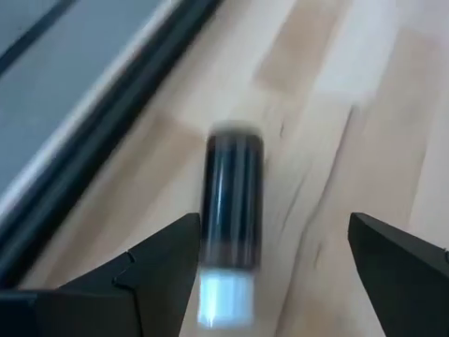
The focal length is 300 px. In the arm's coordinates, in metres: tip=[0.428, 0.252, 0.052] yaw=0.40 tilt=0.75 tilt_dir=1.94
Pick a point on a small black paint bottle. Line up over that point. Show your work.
Small black paint bottle: pixel (229, 211)
Spot straight below the gripper: (266, 245)
Gap right in the image ≈ -0.019 m
Gap up in the image ≈ 0.014 m
Image right, in the arm's axes = (cos(yaw), sin(yaw)) = (cos(0.40), sin(0.40)) = (0.921, 0.389)
Image up, in the arm's axes = (-sin(yaw), cos(yaw)) = (-0.389, 0.921)
Move = gap right × image right + gap up × image up = -0.019 × (0.921, 0.389) + 0.014 × (-0.389, 0.921) = (-0.023, 0.006) m
Target = tip + move = (0.428, 0.252) + (-0.023, 0.006) = (0.405, 0.258) m
Distance to move = √((-0.023)² + 0.006²) = 0.024 m
Already lined up (within 0.02 m)? 0.024 ≥ 0.02, so no
